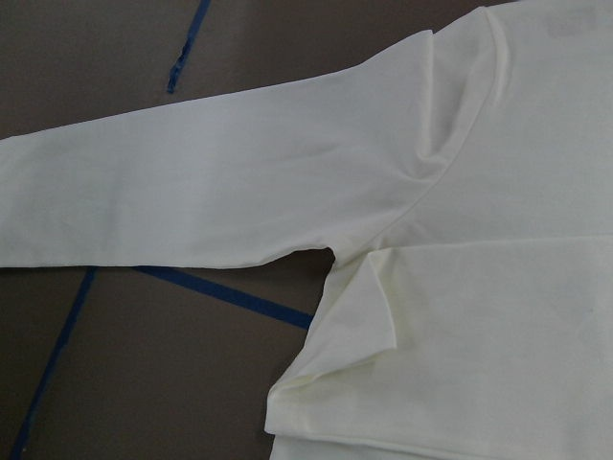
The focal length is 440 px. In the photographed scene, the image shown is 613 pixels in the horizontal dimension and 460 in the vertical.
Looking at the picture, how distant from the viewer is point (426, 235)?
290mm

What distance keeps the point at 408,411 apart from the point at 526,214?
0.465 ft

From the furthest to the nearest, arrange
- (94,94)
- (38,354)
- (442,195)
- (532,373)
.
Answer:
1. (94,94)
2. (38,354)
3. (442,195)
4. (532,373)

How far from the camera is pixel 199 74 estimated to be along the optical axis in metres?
0.38

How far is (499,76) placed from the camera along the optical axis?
0.31 metres

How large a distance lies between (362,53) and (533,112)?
131 mm

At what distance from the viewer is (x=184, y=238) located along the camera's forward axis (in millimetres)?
337

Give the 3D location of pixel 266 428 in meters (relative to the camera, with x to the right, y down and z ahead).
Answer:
(-0.026, 0.126, 0.279)

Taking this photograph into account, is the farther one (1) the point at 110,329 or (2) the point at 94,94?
(2) the point at 94,94

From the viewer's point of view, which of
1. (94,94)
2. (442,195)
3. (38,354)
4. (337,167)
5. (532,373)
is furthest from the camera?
(94,94)

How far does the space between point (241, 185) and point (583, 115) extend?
0.780ft

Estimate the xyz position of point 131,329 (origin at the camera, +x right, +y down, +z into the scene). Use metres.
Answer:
(-0.130, 0.075, 0.328)

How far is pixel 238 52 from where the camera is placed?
372mm

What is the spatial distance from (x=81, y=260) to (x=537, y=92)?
360mm

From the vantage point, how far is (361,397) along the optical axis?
0.27 metres

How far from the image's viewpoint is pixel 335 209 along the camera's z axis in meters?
0.31

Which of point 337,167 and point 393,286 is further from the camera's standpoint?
point 337,167

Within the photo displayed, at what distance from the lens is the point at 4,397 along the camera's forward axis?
1.118 feet

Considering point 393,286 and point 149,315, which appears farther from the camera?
point 149,315

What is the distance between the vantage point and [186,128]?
0.36m

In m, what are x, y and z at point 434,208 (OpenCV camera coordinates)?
(0.084, -0.013, 0.294)

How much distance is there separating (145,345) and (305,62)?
9.74 inches

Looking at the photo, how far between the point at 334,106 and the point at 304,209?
83 mm
